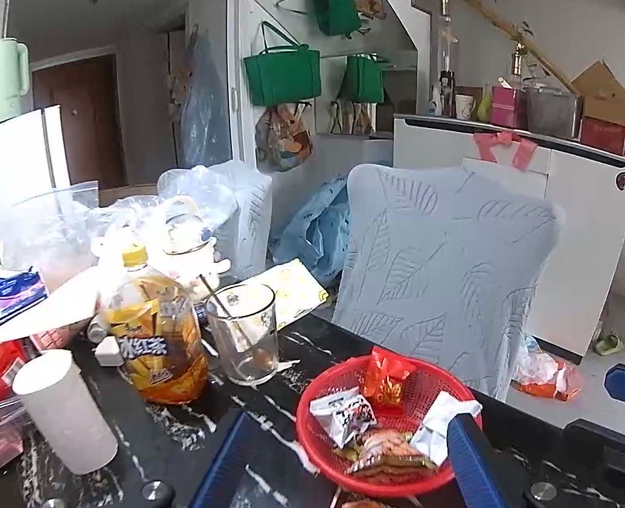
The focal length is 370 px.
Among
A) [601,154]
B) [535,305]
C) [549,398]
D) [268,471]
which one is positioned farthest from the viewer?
[535,305]

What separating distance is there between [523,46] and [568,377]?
1.638m

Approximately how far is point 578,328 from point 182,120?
8.044 ft

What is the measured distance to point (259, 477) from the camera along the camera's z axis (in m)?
0.315

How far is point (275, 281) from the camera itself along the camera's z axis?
1.895 ft

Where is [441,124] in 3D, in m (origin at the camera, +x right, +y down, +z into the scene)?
(0.579, -0.622, 1.586)

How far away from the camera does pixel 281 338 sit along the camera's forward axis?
536 mm

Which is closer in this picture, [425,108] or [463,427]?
[463,427]

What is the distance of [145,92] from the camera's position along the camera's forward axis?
2.906 meters

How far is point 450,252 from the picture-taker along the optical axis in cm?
66.4

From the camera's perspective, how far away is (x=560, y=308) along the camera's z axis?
4.625 ft

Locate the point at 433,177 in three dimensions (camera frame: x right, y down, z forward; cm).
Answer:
(24.3, -16.4, 72.6)

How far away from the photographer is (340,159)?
228.1cm

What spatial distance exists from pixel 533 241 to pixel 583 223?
3.316 ft

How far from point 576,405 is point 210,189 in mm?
1559

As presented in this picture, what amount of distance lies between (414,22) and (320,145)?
99.2 centimetres

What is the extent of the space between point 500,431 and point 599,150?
1328 millimetres

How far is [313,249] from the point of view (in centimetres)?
171.3

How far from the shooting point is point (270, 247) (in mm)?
2085

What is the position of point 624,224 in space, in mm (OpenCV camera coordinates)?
(1230, -188, 1103)

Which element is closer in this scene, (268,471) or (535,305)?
(268,471)

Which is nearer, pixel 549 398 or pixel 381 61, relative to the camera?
pixel 549 398

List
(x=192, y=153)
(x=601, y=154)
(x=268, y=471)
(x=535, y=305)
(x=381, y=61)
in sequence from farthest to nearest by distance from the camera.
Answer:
(x=381, y=61) → (x=192, y=153) → (x=535, y=305) → (x=601, y=154) → (x=268, y=471)
